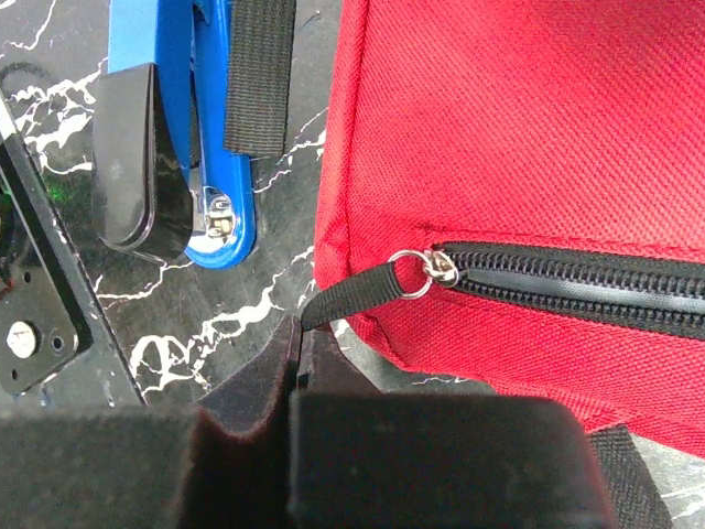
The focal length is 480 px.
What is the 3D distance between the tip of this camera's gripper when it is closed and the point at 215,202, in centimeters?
8.1

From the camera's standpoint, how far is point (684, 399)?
0.369ft

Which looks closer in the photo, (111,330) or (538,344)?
(538,344)

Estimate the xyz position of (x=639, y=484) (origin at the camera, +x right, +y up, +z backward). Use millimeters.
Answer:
(81, -62, -137)

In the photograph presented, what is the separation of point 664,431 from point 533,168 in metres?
0.083

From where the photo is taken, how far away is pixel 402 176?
135 millimetres

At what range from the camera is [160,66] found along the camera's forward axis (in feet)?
0.534

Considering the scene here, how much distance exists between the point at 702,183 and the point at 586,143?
0.024m

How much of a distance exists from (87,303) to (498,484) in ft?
0.844

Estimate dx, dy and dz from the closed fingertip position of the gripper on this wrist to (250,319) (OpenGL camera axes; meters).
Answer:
(-0.030, -0.005, -0.062)

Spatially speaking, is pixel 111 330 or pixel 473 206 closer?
pixel 473 206

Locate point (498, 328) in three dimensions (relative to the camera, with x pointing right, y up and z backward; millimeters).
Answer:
(38, -17, -127)

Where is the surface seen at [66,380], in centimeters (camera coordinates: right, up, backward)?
(-15.6, -6.3, -25.0)

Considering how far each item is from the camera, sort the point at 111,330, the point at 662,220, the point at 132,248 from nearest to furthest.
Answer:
the point at 662,220 → the point at 132,248 → the point at 111,330

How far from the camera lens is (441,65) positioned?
0.413 feet

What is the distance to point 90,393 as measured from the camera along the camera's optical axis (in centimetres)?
24.5

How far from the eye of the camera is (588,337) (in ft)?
0.382

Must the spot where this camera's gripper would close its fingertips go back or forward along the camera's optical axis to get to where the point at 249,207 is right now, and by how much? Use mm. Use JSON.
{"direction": "forward", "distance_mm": 55}

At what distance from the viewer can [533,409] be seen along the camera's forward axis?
0.035m

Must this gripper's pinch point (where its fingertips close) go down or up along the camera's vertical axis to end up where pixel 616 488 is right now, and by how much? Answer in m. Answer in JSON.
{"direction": "down", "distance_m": 0.044}

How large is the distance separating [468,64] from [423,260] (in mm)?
51

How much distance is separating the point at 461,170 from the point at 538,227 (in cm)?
2.4

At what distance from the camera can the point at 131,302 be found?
9.12 inches

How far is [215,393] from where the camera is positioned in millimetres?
84

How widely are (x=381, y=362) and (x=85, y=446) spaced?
0.527 feet

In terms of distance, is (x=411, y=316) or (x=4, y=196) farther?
(x=4, y=196)

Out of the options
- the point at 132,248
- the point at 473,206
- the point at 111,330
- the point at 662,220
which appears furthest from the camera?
the point at 111,330
